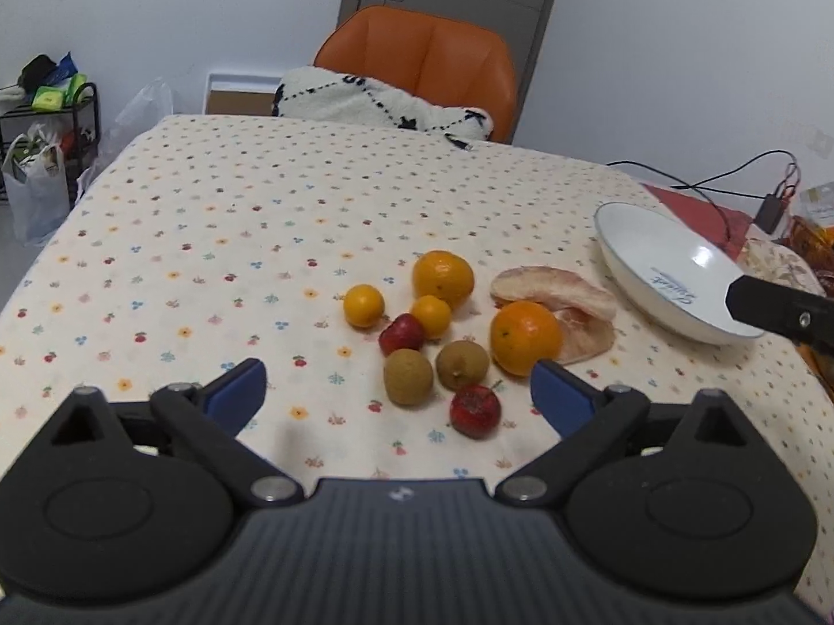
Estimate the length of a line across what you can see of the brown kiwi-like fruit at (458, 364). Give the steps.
Real span ≈ 2.8 cm
Endpoints: (437, 372), (488, 355)
Apparent span = √((488 − 437)² + (372 − 355)²) = 54 px
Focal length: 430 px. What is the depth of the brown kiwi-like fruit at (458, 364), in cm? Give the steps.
Distance = focal length × real span ÷ apparent span = 430 × 2.8 ÷ 54 = 22.3 cm
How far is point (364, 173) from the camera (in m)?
0.415
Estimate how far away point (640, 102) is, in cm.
113.2
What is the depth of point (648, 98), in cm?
109.8
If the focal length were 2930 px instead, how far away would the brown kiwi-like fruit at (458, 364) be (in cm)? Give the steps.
Distance = focal length × real span ÷ apparent span = 2930 × 2.8 ÷ 54 = 151.9 cm
